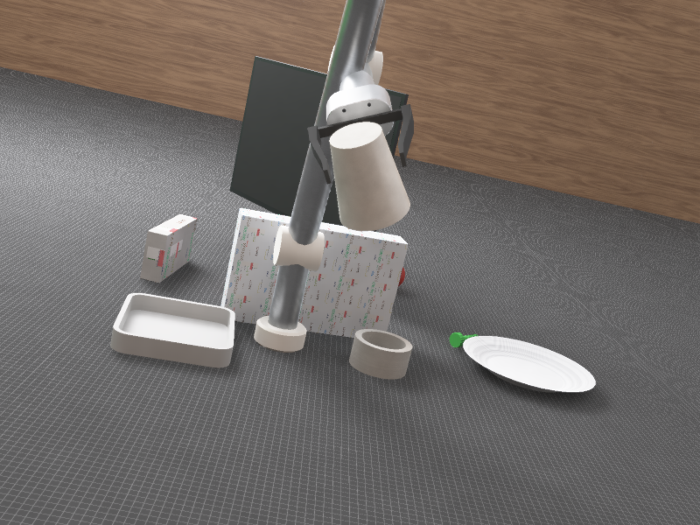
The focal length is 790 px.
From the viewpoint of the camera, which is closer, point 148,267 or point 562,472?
point 562,472

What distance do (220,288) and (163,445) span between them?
64.6cm

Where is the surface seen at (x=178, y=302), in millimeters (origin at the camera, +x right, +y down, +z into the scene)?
(-288, 67, 1336)

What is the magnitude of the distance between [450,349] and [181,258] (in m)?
0.571

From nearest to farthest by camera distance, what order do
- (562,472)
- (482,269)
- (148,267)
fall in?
(562,472)
(148,267)
(482,269)

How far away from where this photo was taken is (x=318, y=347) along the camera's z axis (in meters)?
1.354

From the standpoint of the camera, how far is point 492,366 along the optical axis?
1.451 m

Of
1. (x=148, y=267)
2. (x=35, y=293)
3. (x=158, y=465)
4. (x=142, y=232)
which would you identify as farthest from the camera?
(x=142, y=232)

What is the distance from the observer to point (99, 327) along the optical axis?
4.022 feet

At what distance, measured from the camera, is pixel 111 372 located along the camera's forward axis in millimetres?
1085

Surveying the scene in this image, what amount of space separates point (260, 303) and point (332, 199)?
15.90 inches

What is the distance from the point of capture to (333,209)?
5.608ft

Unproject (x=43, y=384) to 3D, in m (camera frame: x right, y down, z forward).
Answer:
(-0.390, 0.155, 1.007)

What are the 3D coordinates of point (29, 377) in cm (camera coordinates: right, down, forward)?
(-41.1, 14.8, 101.7)

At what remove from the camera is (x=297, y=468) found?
0.945 metres

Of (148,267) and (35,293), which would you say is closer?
(35,293)

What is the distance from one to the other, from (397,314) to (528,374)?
314 millimetres

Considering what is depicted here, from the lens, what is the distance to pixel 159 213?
203.5 centimetres

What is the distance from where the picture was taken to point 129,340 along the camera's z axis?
1149 mm

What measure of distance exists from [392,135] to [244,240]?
408 millimetres

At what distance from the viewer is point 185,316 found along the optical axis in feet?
4.409

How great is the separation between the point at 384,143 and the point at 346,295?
55.0 cm

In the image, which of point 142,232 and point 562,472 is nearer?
point 562,472
